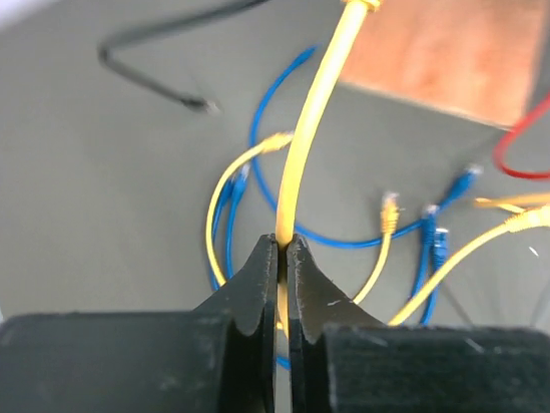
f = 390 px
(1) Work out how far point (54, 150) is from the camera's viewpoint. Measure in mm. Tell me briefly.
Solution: Maybe 476 millimetres.
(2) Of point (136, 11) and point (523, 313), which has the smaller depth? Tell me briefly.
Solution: Point (523, 313) is nearer the lens.
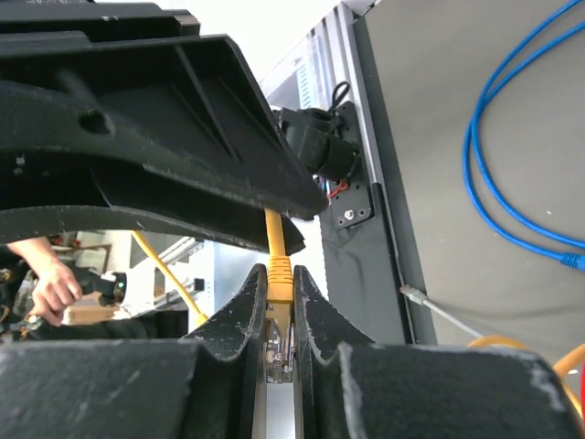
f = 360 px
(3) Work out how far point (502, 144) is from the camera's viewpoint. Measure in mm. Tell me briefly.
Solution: Maybe 381 millimetres.
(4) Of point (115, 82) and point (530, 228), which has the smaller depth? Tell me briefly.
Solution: Point (115, 82) is nearer the lens.
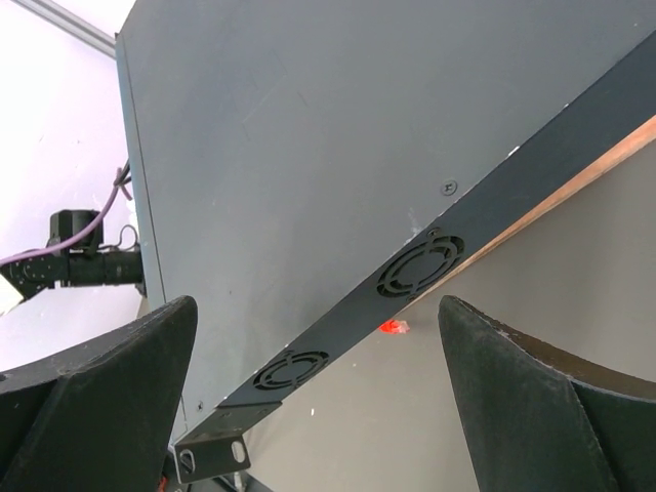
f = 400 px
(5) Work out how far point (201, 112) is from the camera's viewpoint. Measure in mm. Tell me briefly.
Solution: Maybe 261 millimetres.
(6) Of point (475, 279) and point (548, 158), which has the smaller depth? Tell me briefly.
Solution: Point (548, 158) is nearer the lens.
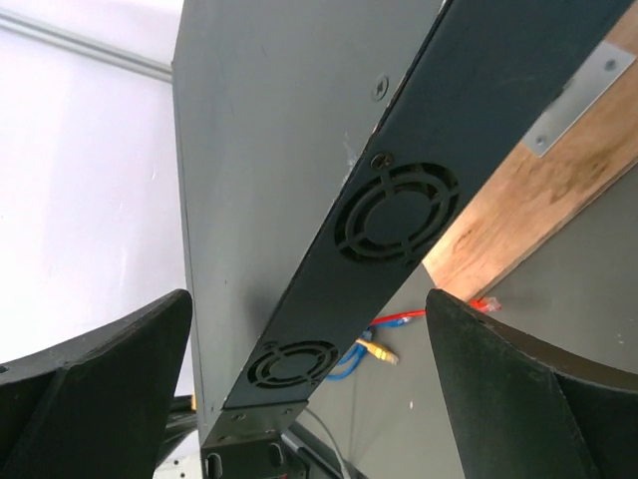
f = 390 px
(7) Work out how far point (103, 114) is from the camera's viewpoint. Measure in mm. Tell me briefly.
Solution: Maybe 846 millimetres.
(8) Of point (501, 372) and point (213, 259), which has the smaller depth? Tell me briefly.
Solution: Point (501, 372) is nearer the lens.
